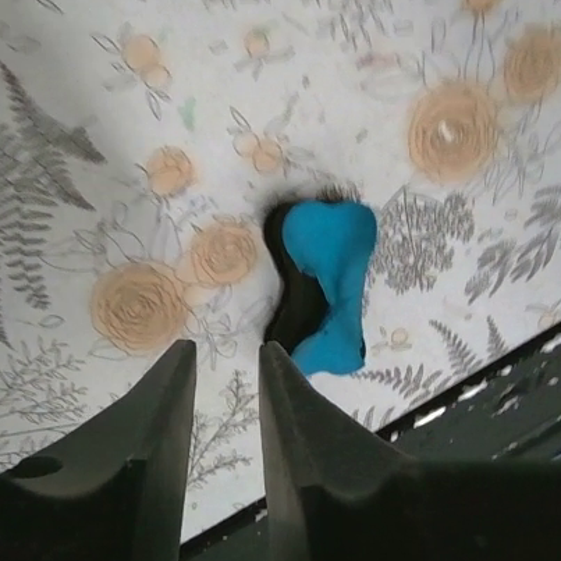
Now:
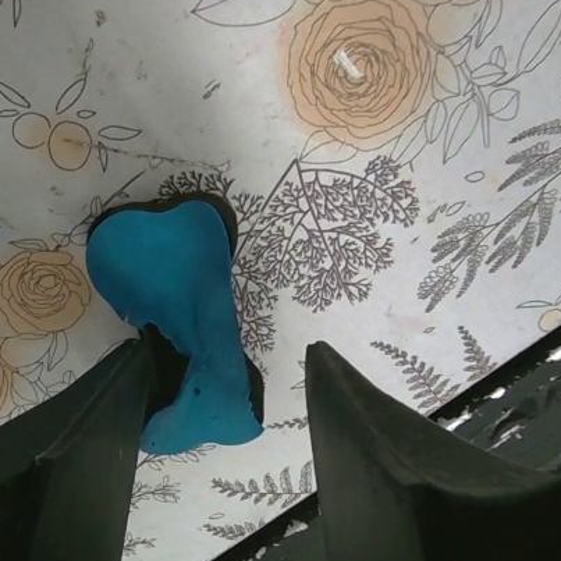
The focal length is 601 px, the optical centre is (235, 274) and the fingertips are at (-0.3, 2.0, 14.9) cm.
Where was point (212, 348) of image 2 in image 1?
[345, 302]
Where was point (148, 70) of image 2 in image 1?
[326, 117]
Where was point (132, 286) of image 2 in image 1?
[303, 251]
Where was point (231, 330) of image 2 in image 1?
[360, 288]
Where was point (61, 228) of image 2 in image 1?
[248, 211]
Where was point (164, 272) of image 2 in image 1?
[324, 245]
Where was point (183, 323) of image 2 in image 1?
[329, 282]
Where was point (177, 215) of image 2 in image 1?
[341, 207]
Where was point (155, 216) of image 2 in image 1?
[327, 206]
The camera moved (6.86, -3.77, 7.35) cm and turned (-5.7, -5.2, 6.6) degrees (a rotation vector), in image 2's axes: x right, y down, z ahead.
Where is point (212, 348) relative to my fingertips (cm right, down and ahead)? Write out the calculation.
In image 1: (345, 302)
Lens distortion: small
With the camera's turn undone = (345, 302) rotated by (5.7, 5.2, -6.6) degrees = (402, 226)
Parallax in x = 402 - 212 = 190 px
Pixels from centre = 402 - 235 = 167 px
Depth = (focal length * move right - pixels from centre * move ahead) / parallax = (601 * 6.86 - 167 * 7.35) / 190 = (4122.86 - 1227.45) / 190 = 2895.41 / 190 = 15.2 cm
Right of the camera = (x - centre x) * depth / focal length = (212 - 235) * 15.2 / 601 = -0.6 cm
Down from the camera = (y - centre y) * depth / focal length = (348 - 274) * 15.2 / 601 = 1.9 cm
Offset = (right, down, depth) - fingertips = (-0.6, 1.9, 15.2) - (-0.3, 2.0, 14.9) = (-0.3, -0.1, 0.3) cm
If I closed now, would that point be between the fingertips? yes
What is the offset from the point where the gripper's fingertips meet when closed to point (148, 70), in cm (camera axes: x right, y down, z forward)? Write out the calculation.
In image 1: (326, 117)
Lens distortion: small
With the camera's turn undone = (326, 117) rotated by (5.7, 5.2, -6.6) degrees = (363, 35)
Parallax in x = 363 - 148 = 215 px
Pixels from centre = 363 - 235 = 128 px
Depth = (focal length * move right - pixels from centre * move ahead) / parallax = (601 * 6.86 - 128 * 7.35) / 215 = (4122.86 - 940.8) / 215 = 3182.06 / 215 = 14.8 cm
Right of the camera = (x - centre x) * depth / focal length = (148 - 235) * 14.8 / 601 = -2.1 cm
Down from the camera = (y - centre y) * depth / focal length = (70 - 274) * 14.8 / 601 = -5.0 cm
Offset = (right, down, depth) - fingertips = (-2.1, -5.0, 14.8) - (-0.3, 2.0, 14.9) = (-1.8, -7.0, -0.1) cm
If I closed now, would that point be between the fingertips? no
